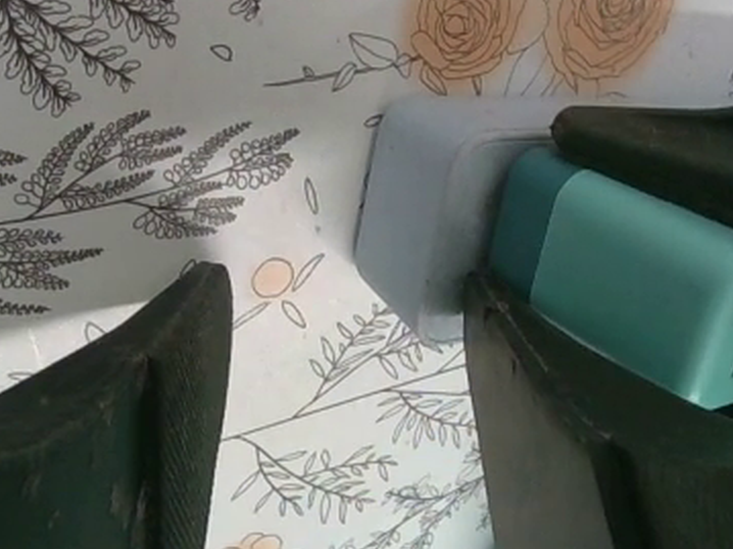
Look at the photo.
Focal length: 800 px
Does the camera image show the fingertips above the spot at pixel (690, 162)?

no

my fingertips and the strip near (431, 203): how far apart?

2.3 centimetres

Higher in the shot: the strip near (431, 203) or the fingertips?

the strip near (431, 203)

